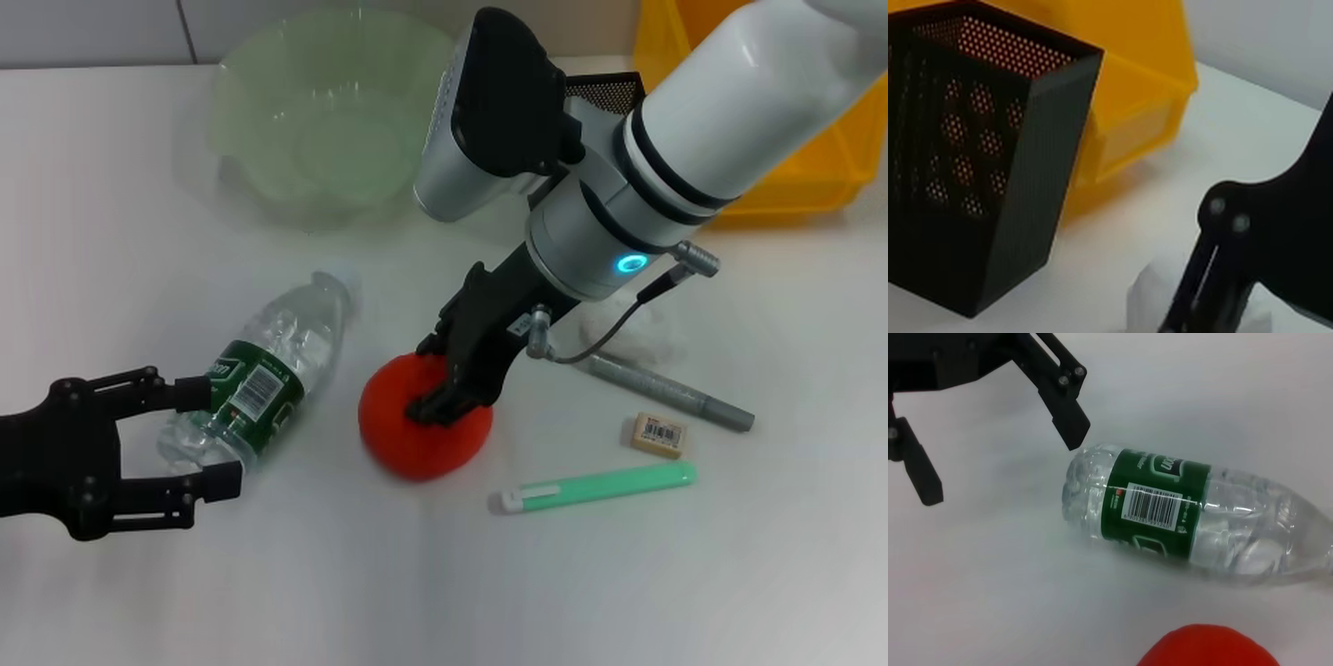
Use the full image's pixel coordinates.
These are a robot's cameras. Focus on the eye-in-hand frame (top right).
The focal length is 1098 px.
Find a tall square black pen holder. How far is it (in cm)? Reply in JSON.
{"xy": [964, 154], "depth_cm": 44.9}
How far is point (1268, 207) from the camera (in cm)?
30.5
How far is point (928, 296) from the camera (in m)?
0.472
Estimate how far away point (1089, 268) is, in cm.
54.3
